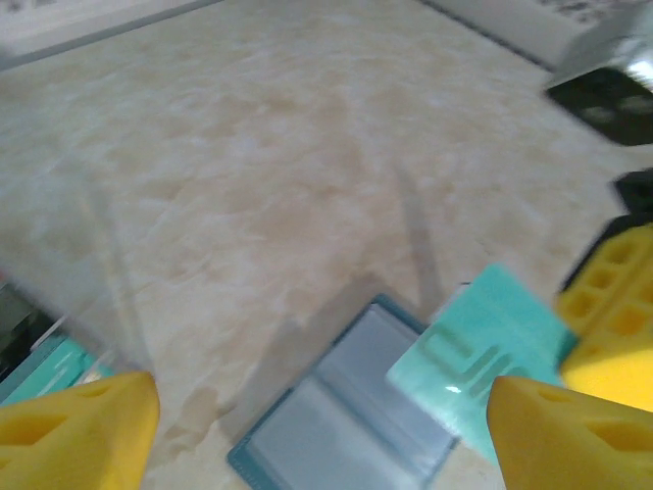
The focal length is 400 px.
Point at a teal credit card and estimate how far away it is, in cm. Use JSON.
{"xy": [489, 350], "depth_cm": 13.8}
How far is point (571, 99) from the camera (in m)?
0.140
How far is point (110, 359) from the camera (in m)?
0.266
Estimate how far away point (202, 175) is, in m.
0.370
